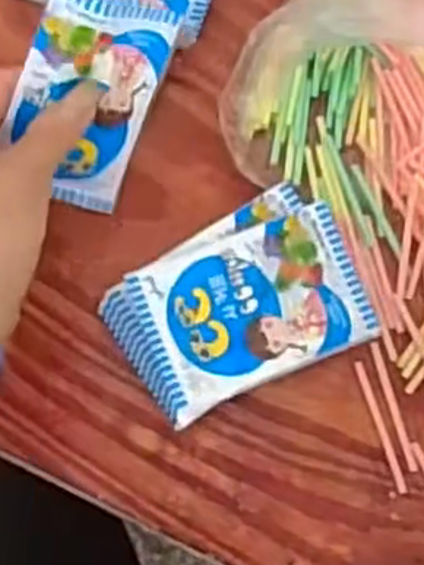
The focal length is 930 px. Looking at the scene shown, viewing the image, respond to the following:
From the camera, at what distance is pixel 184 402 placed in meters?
0.43

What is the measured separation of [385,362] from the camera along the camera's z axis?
45.7cm

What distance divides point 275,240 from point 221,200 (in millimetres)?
45

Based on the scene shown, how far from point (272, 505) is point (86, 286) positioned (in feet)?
0.45

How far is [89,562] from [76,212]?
26.0 cm

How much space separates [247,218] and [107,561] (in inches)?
10.87

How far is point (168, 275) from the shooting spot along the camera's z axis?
0.44m

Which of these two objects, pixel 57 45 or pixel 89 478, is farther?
pixel 89 478

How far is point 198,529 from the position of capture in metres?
0.44

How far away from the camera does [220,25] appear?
49.7 cm

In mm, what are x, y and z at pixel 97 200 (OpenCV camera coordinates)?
(-55, -39, 446)

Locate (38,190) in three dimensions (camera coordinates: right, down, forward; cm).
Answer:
(-7.2, -3.8, 38.6)

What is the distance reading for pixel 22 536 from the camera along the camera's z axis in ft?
1.99

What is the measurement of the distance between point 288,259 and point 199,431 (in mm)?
91

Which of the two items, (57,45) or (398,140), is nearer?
(57,45)

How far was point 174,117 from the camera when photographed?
47.9cm

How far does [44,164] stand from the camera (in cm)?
39.1

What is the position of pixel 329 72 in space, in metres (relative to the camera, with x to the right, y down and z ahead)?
(0.062, -0.110, 0.481)

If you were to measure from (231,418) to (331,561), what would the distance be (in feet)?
0.25

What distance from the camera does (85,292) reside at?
463 mm
